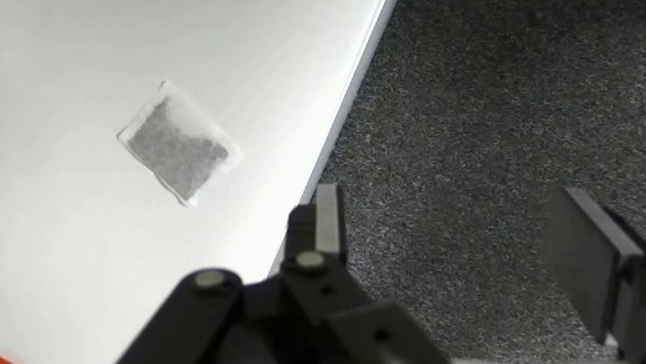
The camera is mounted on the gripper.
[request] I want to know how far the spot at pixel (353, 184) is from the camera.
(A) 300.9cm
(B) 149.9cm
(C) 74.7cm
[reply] B
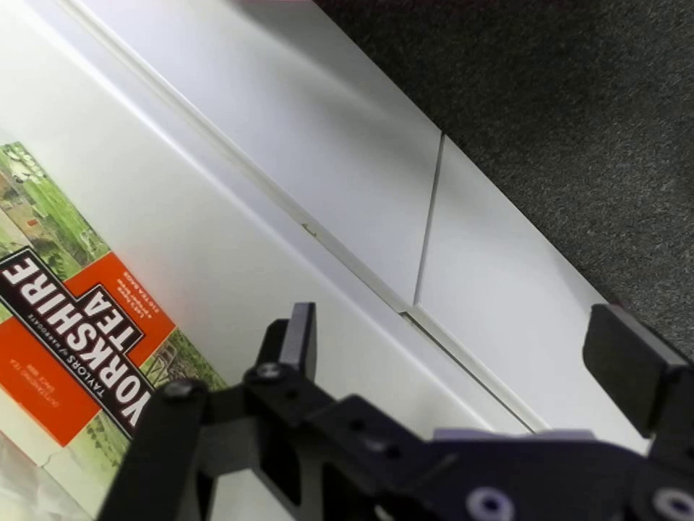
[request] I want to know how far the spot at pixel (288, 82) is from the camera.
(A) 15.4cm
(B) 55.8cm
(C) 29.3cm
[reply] B
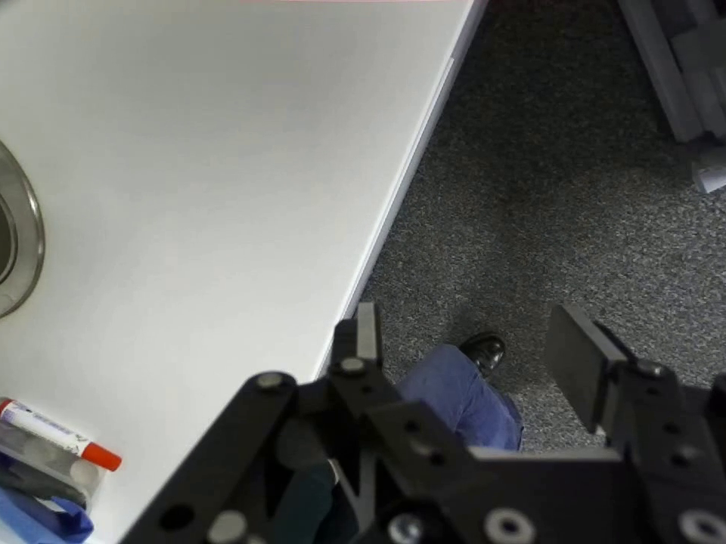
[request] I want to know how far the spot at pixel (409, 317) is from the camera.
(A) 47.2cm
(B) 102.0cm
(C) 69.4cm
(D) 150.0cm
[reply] D
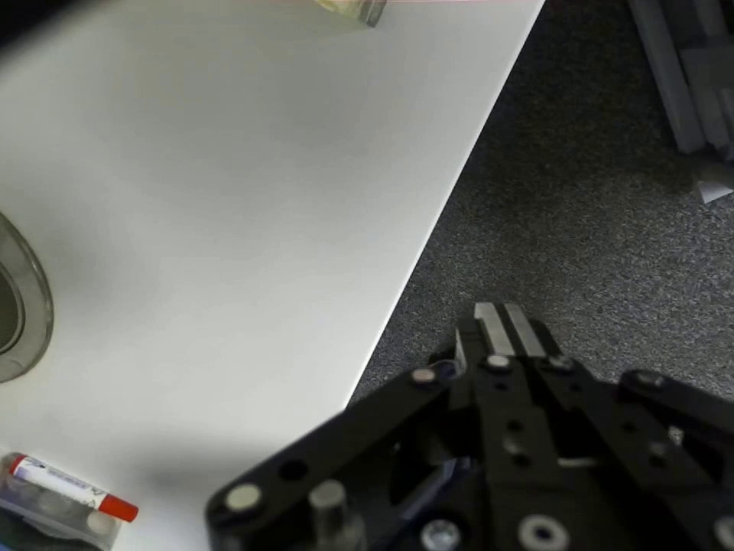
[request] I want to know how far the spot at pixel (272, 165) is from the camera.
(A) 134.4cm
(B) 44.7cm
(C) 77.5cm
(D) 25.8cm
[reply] B
